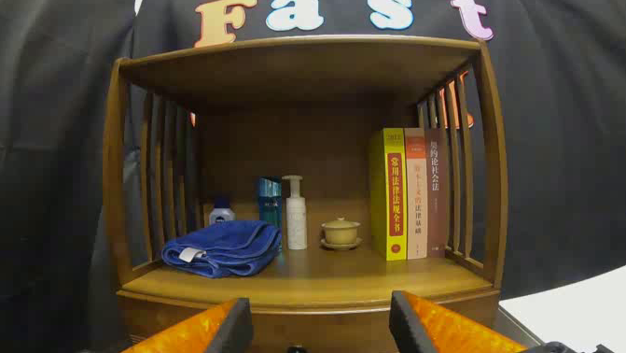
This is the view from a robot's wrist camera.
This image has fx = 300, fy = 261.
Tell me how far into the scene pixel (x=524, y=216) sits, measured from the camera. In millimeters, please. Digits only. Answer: 1049
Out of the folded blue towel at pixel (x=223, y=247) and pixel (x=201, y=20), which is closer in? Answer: folded blue towel at pixel (x=223, y=247)
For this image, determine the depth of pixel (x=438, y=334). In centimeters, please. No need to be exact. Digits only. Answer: 9
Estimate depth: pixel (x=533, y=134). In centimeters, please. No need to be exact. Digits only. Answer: 107
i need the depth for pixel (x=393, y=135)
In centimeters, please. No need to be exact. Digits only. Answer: 56
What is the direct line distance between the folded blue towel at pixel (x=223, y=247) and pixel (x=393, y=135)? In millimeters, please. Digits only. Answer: 390
